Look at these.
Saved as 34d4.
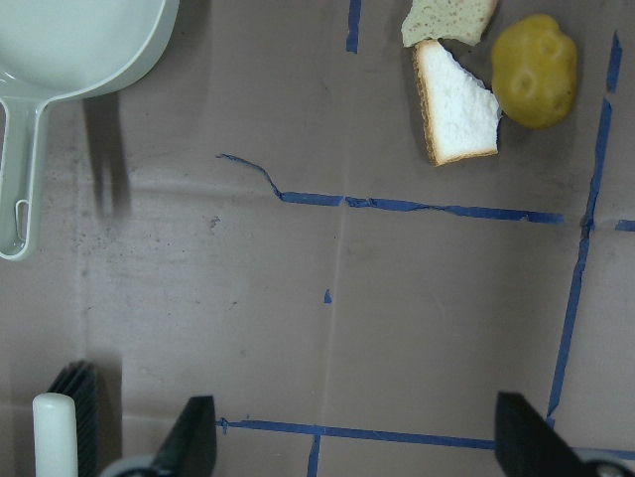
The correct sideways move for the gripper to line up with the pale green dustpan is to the left.
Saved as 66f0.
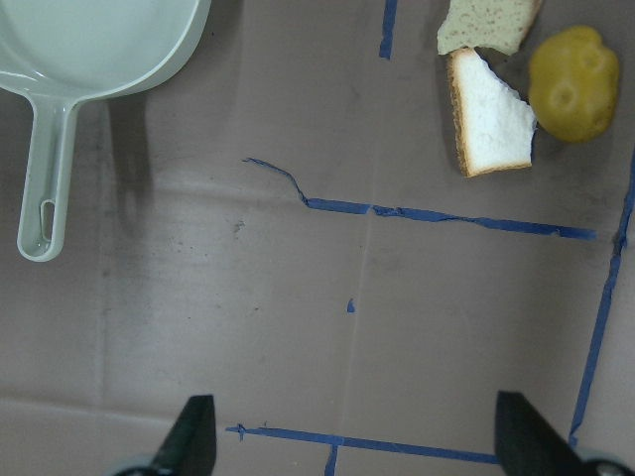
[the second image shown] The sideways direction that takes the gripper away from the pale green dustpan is right.
